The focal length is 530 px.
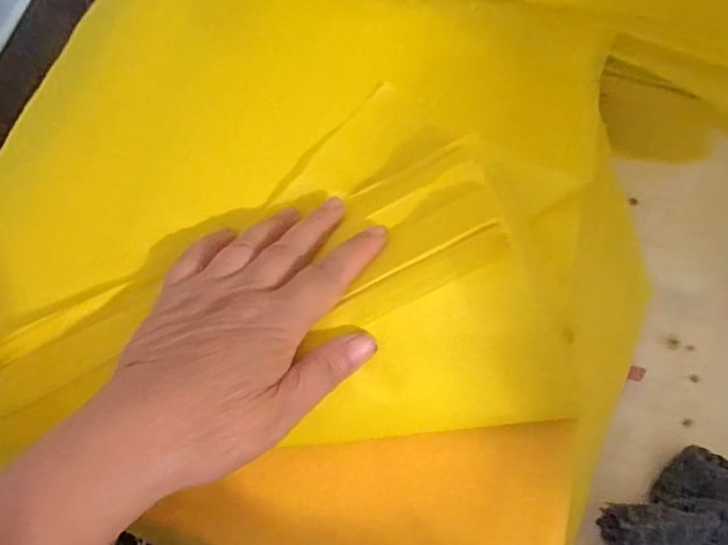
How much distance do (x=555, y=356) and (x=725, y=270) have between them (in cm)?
18.4

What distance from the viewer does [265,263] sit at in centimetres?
25.4

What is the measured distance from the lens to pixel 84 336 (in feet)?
0.856

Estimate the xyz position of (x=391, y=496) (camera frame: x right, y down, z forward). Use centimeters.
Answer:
(1.4, 12.3, 28.1)

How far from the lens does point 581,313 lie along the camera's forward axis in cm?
29.9

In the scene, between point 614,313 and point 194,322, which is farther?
point 614,313

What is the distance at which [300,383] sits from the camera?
0.222m

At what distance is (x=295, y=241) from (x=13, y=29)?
83.3 cm

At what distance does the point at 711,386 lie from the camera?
1.187ft

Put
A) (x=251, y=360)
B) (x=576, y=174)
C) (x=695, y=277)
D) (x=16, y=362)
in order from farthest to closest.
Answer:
(x=695, y=277)
(x=576, y=174)
(x=16, y=362)
(x=251, y=360)

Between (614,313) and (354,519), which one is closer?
(354,519)

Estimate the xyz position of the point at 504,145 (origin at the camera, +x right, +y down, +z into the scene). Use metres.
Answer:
(0.074, -0.067, 0.309)

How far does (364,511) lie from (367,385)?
82mm

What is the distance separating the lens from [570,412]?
29.4cm

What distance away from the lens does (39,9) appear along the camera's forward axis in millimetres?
850

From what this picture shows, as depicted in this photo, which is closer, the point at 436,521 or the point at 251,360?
the point at 251,360

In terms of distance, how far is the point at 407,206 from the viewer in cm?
29.0

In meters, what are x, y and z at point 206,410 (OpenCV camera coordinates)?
(-0.063, 0.055, 0.202)

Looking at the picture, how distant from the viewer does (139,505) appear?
19.6 centimetres

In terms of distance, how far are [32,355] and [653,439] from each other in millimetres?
373

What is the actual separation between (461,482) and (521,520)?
0.034 meters

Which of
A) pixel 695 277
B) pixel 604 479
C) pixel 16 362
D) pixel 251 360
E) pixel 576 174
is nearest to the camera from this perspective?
pixel 251 360

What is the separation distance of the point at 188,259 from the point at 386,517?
0.560ft
